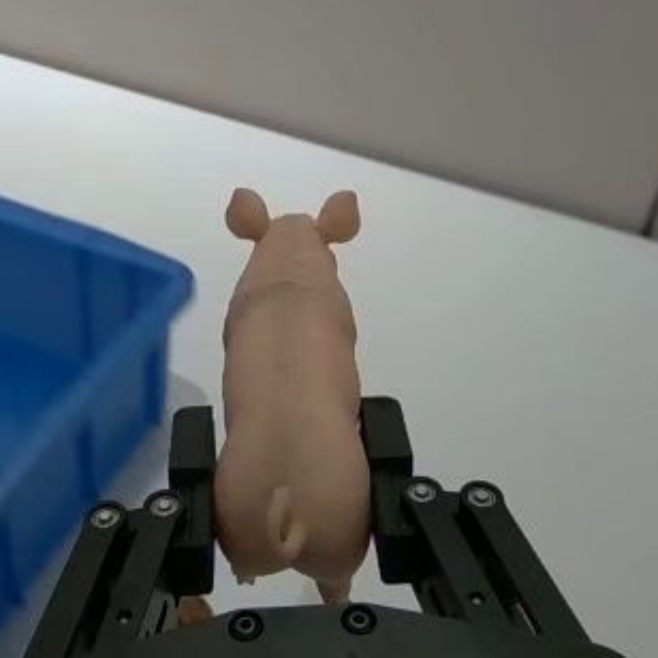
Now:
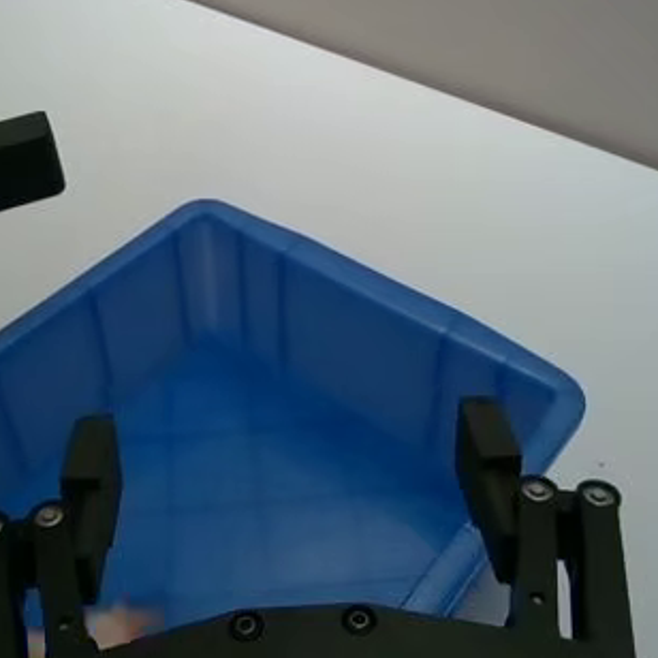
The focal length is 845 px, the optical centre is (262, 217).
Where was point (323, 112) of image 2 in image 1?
[6, 108]
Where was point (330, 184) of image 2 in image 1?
[10, 168]
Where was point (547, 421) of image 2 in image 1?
[162, 298]
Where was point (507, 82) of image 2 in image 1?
[172, 74]
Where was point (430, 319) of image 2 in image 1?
[70, 236]
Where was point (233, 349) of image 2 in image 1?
out of view
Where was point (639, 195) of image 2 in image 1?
[284, 157]
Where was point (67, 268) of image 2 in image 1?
out of view
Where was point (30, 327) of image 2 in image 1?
out of view
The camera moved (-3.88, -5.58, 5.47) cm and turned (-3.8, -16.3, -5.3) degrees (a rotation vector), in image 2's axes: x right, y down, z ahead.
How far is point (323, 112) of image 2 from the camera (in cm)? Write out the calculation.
In image 1: (6, 108)
Lens distortion: small
Without the rotation = (6, 108) rotated by (3.8, 16.3, 5.3) degrees = (265, 44)
Disparity in y = 44 - 112 = -68 px
Pixels from centre = 44 - 217 = -173 px
Depth = (focal length * move down - pixels from centre * move ahead) / disparity = (845 * (-5.58) - (-173) * 5.47) / (-68) = (-4715.1 - (-946.31)) / (-68) = -3768.79 / (-68) = 55.4 cm
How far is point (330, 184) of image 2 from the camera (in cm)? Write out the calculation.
In image 1: (10, 168)
Lens distortion: small
Without the rotation = (10, 168) rotated by (3.8, 16.3, 5.3) degrees = (264, 103)
Disparity in y = 103 - 184 = -81 px
Pixels from centre = 103 - 217 = -114 px
Depth = (focal length * move down - pixels from centre * move ahead) / disparity = (845 * (-5.58) - (-114) * 5.47) / (-81) = (-4715.1 - (-623.58)) / (-81) = -4091.52 / (-81) = 50.5 cm
